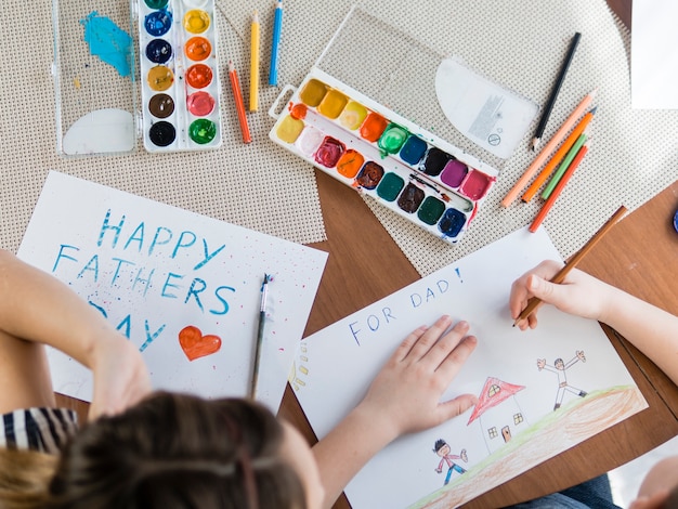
* **true distance the yellow pencil at (253, 65) to the red colored pencil at (558, 188):** 32.9 cm
* **spatial distance the orange colored pencil at (573, 261) to the child's drawing at (172, 287):** 38.8 cm
* **the yellow pencil at (253, 65) camera distance:** 96.5 cm
* **the child's drawing at (172, 287) distance to camera:** 94.2 cm
